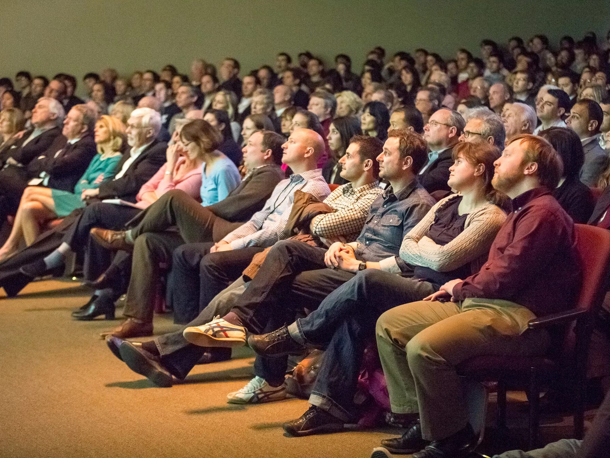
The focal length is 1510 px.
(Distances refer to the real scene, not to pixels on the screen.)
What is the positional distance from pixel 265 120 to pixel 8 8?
12.3 metres

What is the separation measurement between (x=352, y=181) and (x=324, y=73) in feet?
39.7

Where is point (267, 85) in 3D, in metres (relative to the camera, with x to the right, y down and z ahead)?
(-0.41, -1.60, 16.83)

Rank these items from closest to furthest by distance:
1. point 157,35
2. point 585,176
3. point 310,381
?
1. point 310,381
2. point 585,176
3. point 157,35

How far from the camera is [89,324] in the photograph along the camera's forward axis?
797 centimetres

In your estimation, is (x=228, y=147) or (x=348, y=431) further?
(x=228, y=147)

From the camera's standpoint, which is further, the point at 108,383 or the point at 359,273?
the point at 108,383

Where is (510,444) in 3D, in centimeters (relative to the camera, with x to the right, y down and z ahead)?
(65, 68, 474)

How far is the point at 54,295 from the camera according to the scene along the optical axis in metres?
9.28

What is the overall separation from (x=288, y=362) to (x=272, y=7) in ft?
46.2

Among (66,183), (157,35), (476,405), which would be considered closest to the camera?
(476,405)

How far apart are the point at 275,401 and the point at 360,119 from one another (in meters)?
4.17

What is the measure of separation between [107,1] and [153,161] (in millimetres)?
11292

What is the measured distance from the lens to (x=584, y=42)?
17526mm

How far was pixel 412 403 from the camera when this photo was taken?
471cm

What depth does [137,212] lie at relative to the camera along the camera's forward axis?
8587mm

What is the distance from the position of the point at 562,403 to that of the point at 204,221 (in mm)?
2656

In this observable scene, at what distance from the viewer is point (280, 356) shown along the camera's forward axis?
5500 mm

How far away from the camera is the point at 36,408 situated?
18.2 ft

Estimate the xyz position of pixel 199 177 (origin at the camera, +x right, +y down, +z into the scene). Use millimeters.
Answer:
(-592, -291, 8481)

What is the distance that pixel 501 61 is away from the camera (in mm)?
17477

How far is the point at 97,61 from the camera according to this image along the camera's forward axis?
2030 cm

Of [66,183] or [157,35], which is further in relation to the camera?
[157,35]
